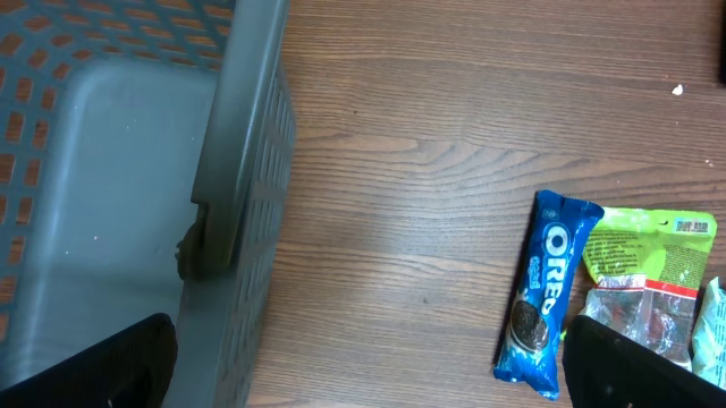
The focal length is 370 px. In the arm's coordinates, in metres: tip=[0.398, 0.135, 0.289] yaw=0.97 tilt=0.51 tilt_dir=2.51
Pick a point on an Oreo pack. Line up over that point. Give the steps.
Oreo pack: at (568, 217)
Where the gripper would land: (358, 252)
Error right in the image ~ 0.206 m
Error up in the image ~ 0.037 m
Image right, in the arm's axes = (cos(yaw), sin(yaw)) = (cos(0.97), sin(0.97)) = (0.565, 0.825)
Image up, in the arm's axes = (-sin(yaw), cos(yaw)) = (-0.825, 0.565)
Move = error right * image right + error up * image up = 0.206 * (0.565, 0.825) + 0.037 * (-0.825, 0.565) = (0.086, 0.191) m
Goal = tip + move = (0.398, 0.135) + (0.086, 0.191) = (0.484, 0.326) m
Distance to move = sqrt(0.086**2 + 0.191**2) = 0.209 m
Lined up already (within 0.02 m)? 0.209 >= 0.02, so no
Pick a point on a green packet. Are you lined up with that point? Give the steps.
Green packet: at (649, 245)
Where the gripper would land: (358, 252)
Error right in the image ~ 0.286 m
Error up in the image ~ 0.009 m
Image right, in the arm's axes = (cos(yaw), sin(yaw)) = (cos(0.97), sin(0.97)) = (0.565, 0.825)
Image up, in the arm's axes = (-sin(yaw), cos(yaw)) = (-0.825, 0.565)
Move = error right * image right + error up * image up = 0.286 * (0.565, 0.825) + 0.009 * (-0.825, 0.565) = (0.154, 0.241) m
Goal = tip + move = (0.398, 0.135) + (0.154, 0.241) = (0.552, 0.376) m
Distance to move = sqrt(0.154**2 + 0.241**2) = 0.286 m
Lined up (within 0.02 m)? 0.286 >= 0.02, so no
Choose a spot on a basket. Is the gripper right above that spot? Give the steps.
Basket: at (148, 120)
Where the gripper would land: (358, 252)
Error right in the image ~ -0.213 m
Error up in the image ~ 0.132 m
Image right, in the arm's axes = (cos(yaw), sin(yaw)) = (cos(0.97), sin(0.97)) = (0.565, 0.825)
Image up, in the arm's axes = (-sin(yaw), cos(yaw)) = (-0.825, 0.565)
Move = error right * image right + error up * image up = -0.213 * (0.565, 0.825) + 0.132 * (-0.825, 0.565) = (-0.229, -0.101) m
Goal = tip + move = (0.398, 0.135) + (-0.229, -0.101) = (0.169, 0.034) m
Distance to move = sqrt((-0.229)**2 + (-0.101)**2) = 0.250 m
Lined up (within 0.02 m)? 0.250 >= 0.02, so no
